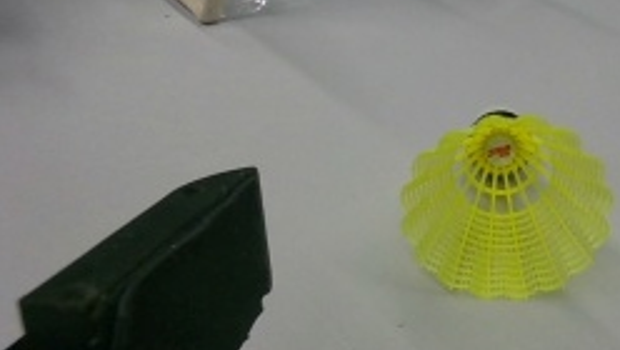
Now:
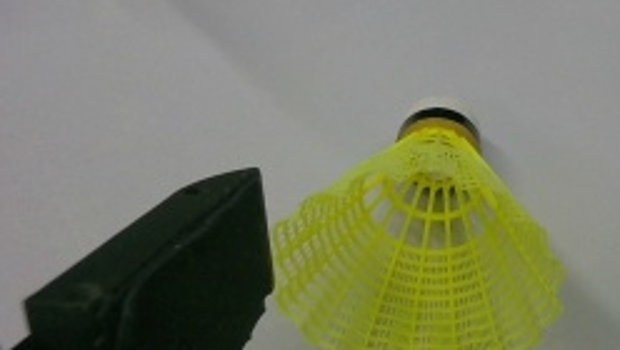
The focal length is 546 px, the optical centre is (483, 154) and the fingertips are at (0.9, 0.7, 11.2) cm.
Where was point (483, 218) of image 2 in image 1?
[540, 188]
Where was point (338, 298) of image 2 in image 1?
[436, 236]
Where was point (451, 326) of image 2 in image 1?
[518, 265]
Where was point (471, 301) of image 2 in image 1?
[532, 247]
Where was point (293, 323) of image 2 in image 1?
[410, 243]
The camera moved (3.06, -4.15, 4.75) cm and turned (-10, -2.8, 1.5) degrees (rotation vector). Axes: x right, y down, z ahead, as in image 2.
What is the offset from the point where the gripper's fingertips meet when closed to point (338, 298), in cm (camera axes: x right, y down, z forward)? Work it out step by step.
Same point in image 1: (436, 236)
Lens distortion: small
With the camera's turn undone = (436, 236) rotated by (10, 2.8, -1.5) degrees = (464, 141)
Disparity in y = 141 - 298 = -157 px
Pixels from centre = 141 - 154 = -13 px
Depth = (focal length * move down - pixels from centre * move ahead) / disparity = (546 * (-4.15) - (-13) * 4.75) / (-157) = (-2265.9 - (-61.75)) / (-157) = -2204.15 / (-157) = 14.0 cm
Right of the camera = (x - centre x) * depth / focal length = (338 - 483) * 14.0 / 546 = -3.7 cm
Down from the camera = (y - centre y) * depth / focal length = (298 - 154) * 14.0 / 546 = 3.7 cm
Offset = (right, down, depth) - fingertips = (-3.7, 3.7, 14.0) - (0.9, 0.7, 11.2) = (-4.6, 3.0, 2.8) cm
Between the fingers? no
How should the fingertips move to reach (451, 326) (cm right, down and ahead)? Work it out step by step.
Same point in image 1: (518, 265)
Lens distortion: small
With the camera's turn undone = (518, 265) rotated by (10, 2.8, -1.5) degrees = (546, 167)
Disparity in y = 167 - 326 = -159 px
Pixels from centre = 167 - 154 = 13 px
Depth = (focal length * move down - pixels from centre * move ahead) / disparity = (546 * (-4.15) - 13 * 4.75) / (-159) = (-2265.9 - 61.75) / (-159) = -2327.65 / (-159) = 14.6 cm
Right of the camera = (x - centre x) * depth / focal length = (451 - 483) * 14.6 / 546 = -0.9 cm
Down from the camera = (y - centre y) * depth / focal length = (326 - 154) * 14.6 / 546 = 4.6 cm
Offset = (right, down, depth) - fingertips = (-0.9, 4.6, 14.6) - (0.9, 0.7, 11.2) = (-1.8, 3.9, 3.4) cm
Between the fingers? no
